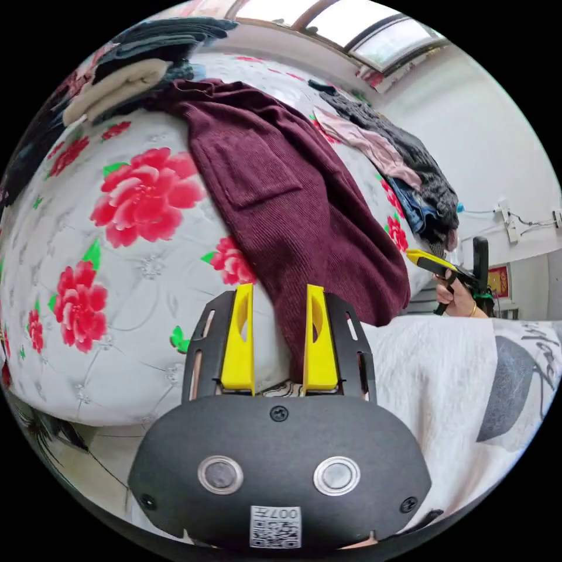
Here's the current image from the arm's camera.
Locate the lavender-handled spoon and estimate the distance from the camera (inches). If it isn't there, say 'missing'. missing
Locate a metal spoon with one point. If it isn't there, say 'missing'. missing
How much is the distance from the white flowered bed at (134, 275) to the spot at (230, 217)? Tell me briefly. If it isn't there, say 'missing'. 6.6 inches
